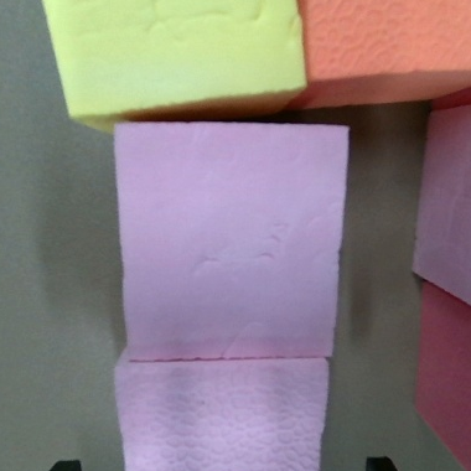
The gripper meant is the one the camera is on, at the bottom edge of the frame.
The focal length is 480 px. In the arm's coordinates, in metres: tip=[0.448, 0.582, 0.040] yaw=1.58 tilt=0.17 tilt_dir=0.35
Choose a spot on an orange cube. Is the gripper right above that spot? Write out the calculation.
Orange cube: at (382, 46)
Going straight down, the gripper lands at: (225, 464)
Error right in the picture ≈ 0.041 m
Error up in the picture ≈ 0.127 m
Picture right, in the arm's axes = (cos(yaw), sin(yaw)) = (cos(1.58), sin(1.58)) = (-0.009, 1.000)
Picture up, in the arm's axes = (-sin(yaw), cos(yaw)) = (-1.000, -0.009)
Move = error right × picture right + error up × picture up = 0.041 × (-0.009, 1.000) + 0.127 × (-1.000, -0.009) = (-0.127, 0.040) m
Target = tip + move = (0.448, 0.582) + (-0.127, 0.040) = (0.321, 0.622) m
Distance to move = √((-0.127)² + 0.040²) = 0.133 m
Lined up (within 0.02 m)? 0.133 ≥ 0.02, so no
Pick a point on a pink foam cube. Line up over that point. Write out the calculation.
Pink foam cube: at (231, 207)
Going straight down, the gripper lands at: (225, 464)
Error right in the picture ≈ 0.005 m
Error up in the picture ≈ 0.089 m
Picture right, in the arm's axes = (cos(yaw), sin(yaw)) = (cos(1.58), sin(1.58)) = (-0.009, 1.000)
Picture up, in the arm's axes = (-sin(yaw), cos(yaw)) = (-1.000, -0.009)
Move = error right × picture right + error up × picture up = 0.005 × (-0.009, 1.000) + 0.089 × (-1.000, -0.009) = (-0.089, 0.004) m
Target = tip + move = (0.448, 0.582) + (-0.089, 0.004) = (0.359, 0.586) m
Distance to move = √((-0.089)² + 0.004²) = 0.089 m
Lined up before moving (within 0.02 m)? 0.089 ≥ 0.02, so no
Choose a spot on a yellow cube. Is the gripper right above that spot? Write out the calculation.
Yellow cube: at (143, 55)
Going straight down, the gripper lands at: (225, 464)
Error right in the picture ≈ -0.015 m
Error up in the picture ≈ 0.125 m
Picture right, in the arm's axes = (cos(yaw), sin(yaw)) = (cos(1.58), sin(1.58)) = (-0.009, 1.000)
Picture up, in the arm's axes = (-sin(yaw), cos(yaw)) = (-1.000, -0.009)
Move = error right × picture right + error up × picture up = -0.015 × (-0.009, 1.000) + 0.125 × (-1.000, -0.009) = (-0.125, -0.016) m
Target = tip + move = (0.448, 0.582) + (-0.125, -0.016) = (0.323, 0.566) m
Distance to move = √((-0.125)² + (-0.016)²) = 0.126 m
Lined up (within 0.02 m)? 0.126 ≥ 0.02, so no
